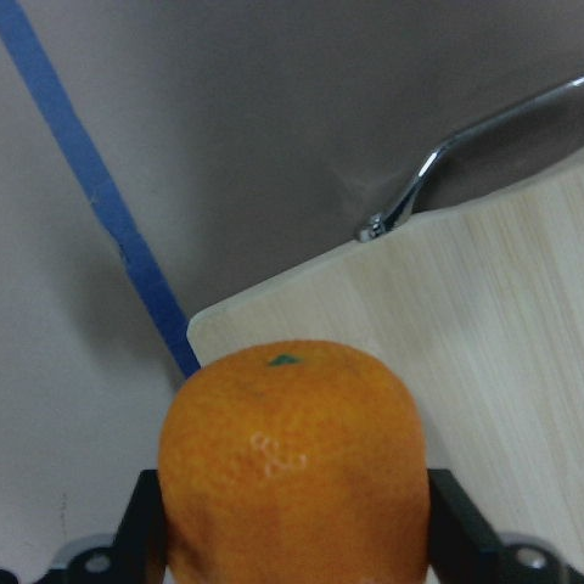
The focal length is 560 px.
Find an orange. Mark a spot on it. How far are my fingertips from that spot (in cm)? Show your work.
Where the fingertips would meet: at (292, 496), depth ≈ 16.0 cm
Orange: at (292, 467), depth ≈ 11.9 cm
Forward = object depth - fingertip depth = 11.9 - 16.0 = -4.1 cm
Right of the fingertips ≈ -0.3 cm
Down from the fingertips ≈ -2.1 cm
Total distance = √(forward² + right² + down²) = √((-4.1)² + (-0.3)² + (-2.1)²) = 4.6 cm
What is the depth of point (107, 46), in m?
0.172
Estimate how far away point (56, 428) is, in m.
0.200
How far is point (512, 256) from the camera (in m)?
0.180
